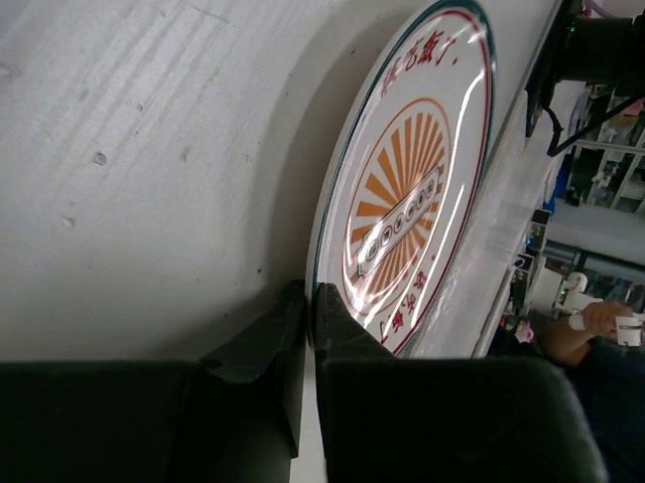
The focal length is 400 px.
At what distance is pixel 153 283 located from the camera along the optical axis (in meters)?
0.094

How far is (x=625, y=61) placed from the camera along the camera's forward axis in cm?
38.7

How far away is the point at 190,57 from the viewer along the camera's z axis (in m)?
0.084

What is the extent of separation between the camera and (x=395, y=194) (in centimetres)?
18.5

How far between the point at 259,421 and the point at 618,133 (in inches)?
204.97

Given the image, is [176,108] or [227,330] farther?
[227,330]

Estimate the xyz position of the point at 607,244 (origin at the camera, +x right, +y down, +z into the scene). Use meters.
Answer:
(3.220, -0.036, 4.459)

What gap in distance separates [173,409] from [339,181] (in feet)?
0.369

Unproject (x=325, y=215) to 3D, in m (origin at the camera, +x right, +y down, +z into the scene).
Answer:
(0.000, -0.010, 0.131)

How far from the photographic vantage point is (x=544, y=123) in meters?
0.545

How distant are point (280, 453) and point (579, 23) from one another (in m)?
0.506

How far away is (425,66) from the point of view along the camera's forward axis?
16.4 cm

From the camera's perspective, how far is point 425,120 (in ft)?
0.602

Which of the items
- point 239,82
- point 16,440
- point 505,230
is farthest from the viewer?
point 505,230

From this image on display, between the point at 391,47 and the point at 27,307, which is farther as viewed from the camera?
the point at 391,47

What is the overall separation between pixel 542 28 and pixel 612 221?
504.6 centimetres

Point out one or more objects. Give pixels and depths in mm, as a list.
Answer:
- plate (413, 191): 202 mm

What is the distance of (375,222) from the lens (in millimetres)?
177
